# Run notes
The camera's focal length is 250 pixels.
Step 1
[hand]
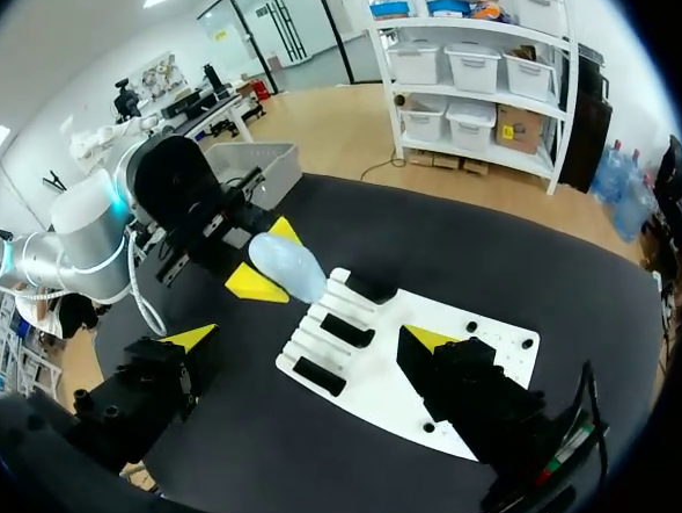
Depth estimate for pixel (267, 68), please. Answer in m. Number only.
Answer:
3.17
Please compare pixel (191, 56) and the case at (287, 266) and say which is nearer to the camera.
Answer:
case at (287, 266)
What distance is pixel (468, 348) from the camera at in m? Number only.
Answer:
0.07
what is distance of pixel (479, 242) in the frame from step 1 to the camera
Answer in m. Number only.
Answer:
0.31
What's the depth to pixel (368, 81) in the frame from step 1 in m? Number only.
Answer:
2.83
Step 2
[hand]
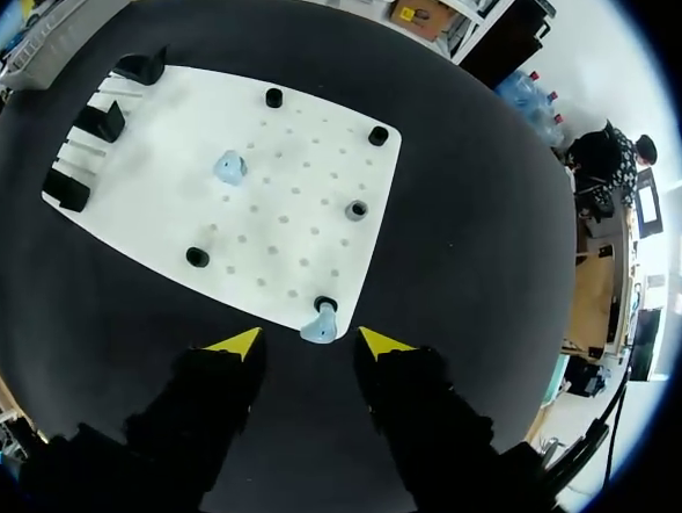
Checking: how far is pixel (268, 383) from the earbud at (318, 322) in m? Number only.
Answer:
0.07
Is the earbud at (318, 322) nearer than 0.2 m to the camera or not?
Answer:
yes
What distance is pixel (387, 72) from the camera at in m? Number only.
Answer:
0.18
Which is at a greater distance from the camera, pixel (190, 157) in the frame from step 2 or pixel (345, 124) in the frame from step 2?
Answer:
pixel (345, 124) in the frame from step 2
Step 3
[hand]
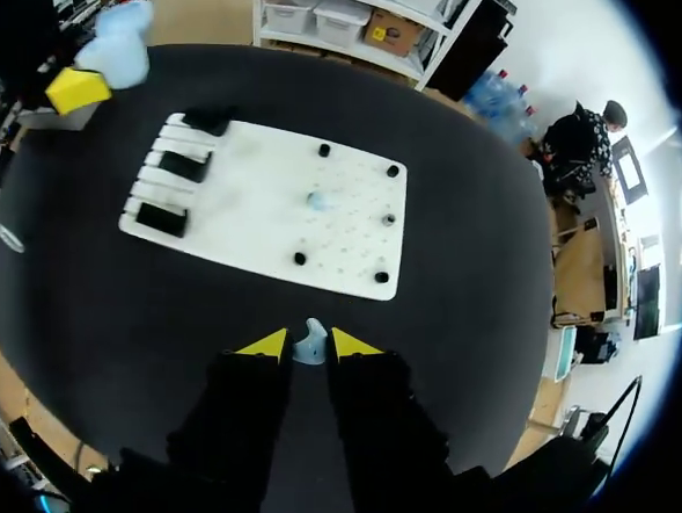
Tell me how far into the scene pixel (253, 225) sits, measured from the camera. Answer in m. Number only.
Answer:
0.22
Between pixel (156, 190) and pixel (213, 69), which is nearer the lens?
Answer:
pixel (156, 190)
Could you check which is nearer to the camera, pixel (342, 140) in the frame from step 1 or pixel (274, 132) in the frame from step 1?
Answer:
pixel (342, 140) in the frame from step 1
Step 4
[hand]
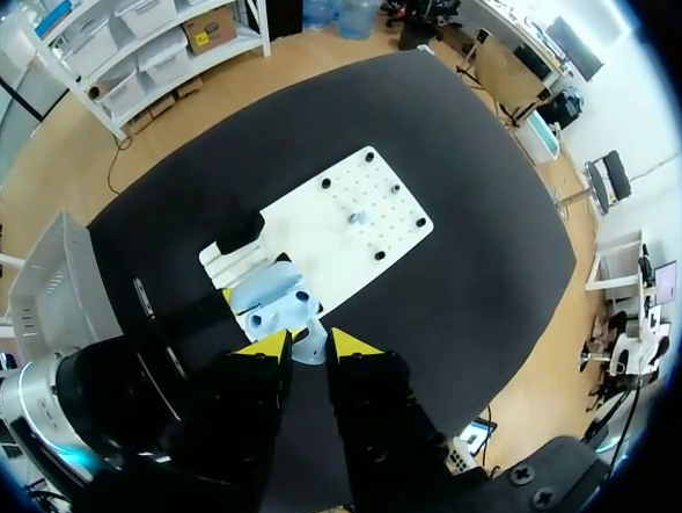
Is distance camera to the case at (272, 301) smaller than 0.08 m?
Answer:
no
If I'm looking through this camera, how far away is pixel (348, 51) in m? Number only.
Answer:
1.28
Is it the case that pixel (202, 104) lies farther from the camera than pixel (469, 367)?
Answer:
yes
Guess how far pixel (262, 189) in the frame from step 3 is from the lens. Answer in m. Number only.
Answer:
0.22
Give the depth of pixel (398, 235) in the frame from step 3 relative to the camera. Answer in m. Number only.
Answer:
0.25
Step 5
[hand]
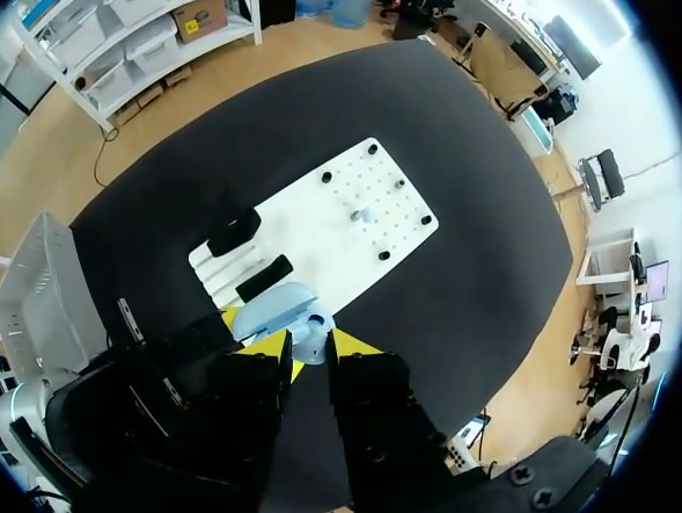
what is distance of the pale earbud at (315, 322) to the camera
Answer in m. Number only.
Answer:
0.11
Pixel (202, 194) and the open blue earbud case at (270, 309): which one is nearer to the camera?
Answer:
open blue earbud case at (270, 309)
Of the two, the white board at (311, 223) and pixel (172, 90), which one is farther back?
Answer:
pixel (172, 90)
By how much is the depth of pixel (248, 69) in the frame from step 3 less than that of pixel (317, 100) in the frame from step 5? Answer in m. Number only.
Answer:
0.06
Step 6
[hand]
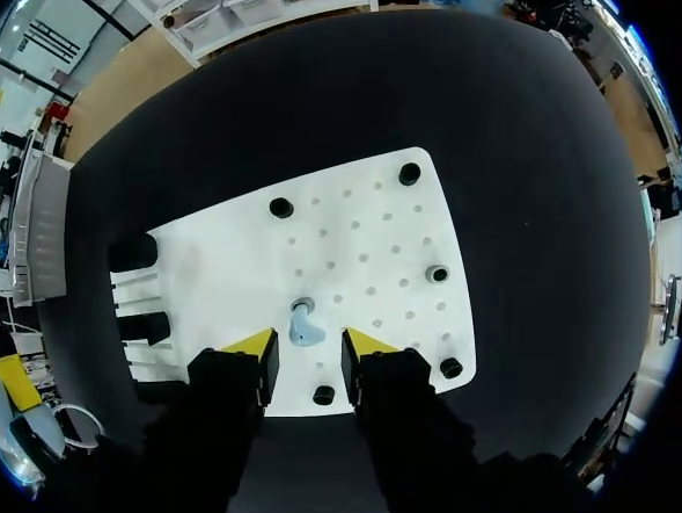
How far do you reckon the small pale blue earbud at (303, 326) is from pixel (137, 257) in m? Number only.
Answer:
0.14
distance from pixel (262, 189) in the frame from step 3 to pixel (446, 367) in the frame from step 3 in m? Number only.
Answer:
0.28
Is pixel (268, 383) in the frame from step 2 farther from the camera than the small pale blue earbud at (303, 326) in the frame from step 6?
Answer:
yes
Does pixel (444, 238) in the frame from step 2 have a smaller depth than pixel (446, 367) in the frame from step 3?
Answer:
yes
